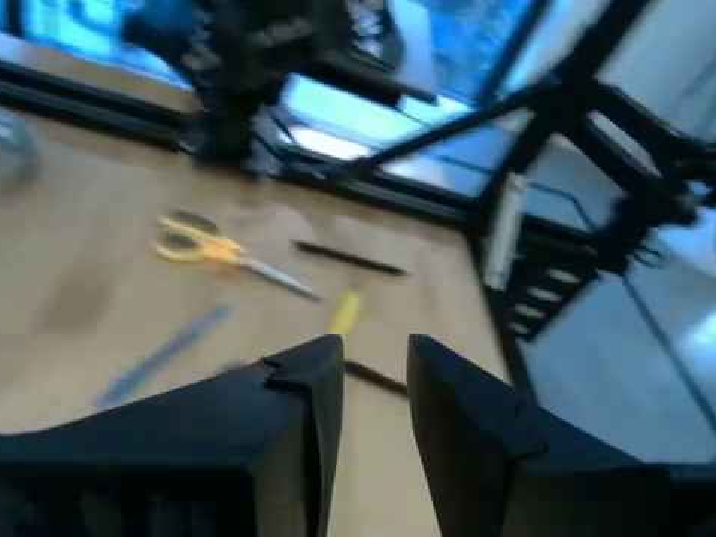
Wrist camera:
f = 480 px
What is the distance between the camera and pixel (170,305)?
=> around 44.3 cm
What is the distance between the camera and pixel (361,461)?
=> around 40.8 cm
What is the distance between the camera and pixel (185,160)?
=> around 60.3 cm
